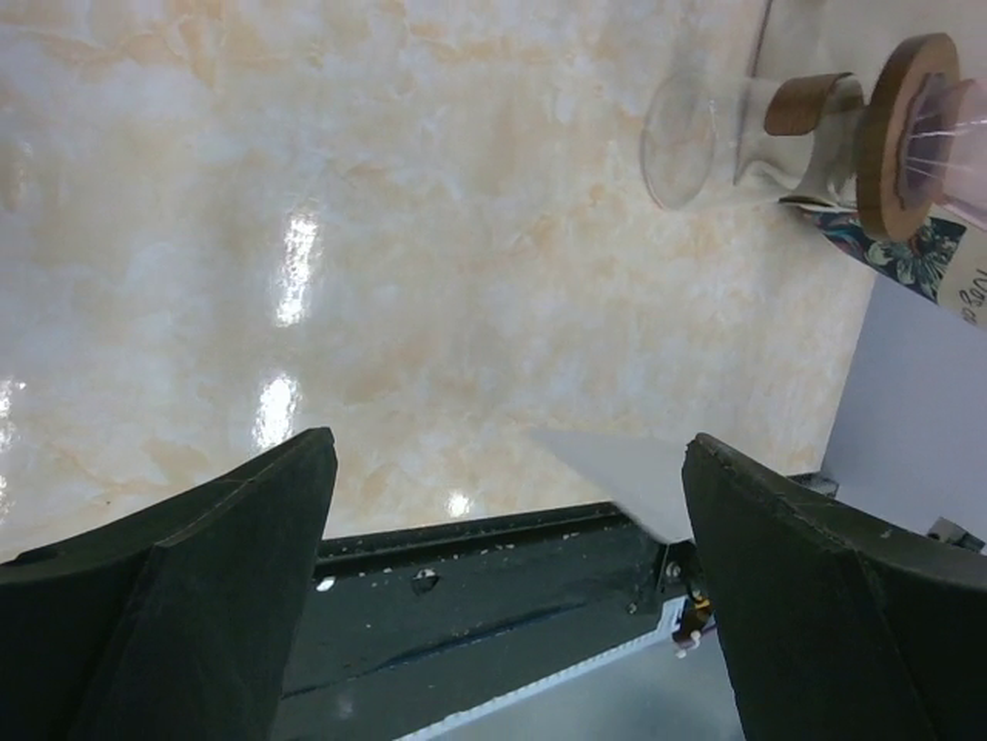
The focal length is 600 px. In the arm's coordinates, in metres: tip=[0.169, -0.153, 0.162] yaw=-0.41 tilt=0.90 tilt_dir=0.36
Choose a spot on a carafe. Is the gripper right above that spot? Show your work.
Carafe: pixel (696, 139)
Spot straight below the gripper: (272, 341)
Offset right in the picture ≈ 0.304 m
Offset up in the picture ≈ 0.094 m
Picture right, in the arm's axes = (cos(yaw), sin(yaw)) = (cos(-0.41), sin(-0.41)) = (0.917, -0.399)
Picture up, in the arm's axes = (-sin(yaw), cos(yaw)) = (0.399, 0.917)
Move = offset right × picture right + offset up × picture up = 0.304 × (0.917, -0.399) + 0.094 × (0.399, 0.917) = (0.316, -0.035) m
Goal = tip + move = (0.169, -0.153) + (0.316, -0.035) = (0.485, -0.188) m
Distance to move = √(0.316² + (-0.035)²) = 0.318 m
Lined up (within 0.02 m)? 0.318 ≥ 0.02, so no
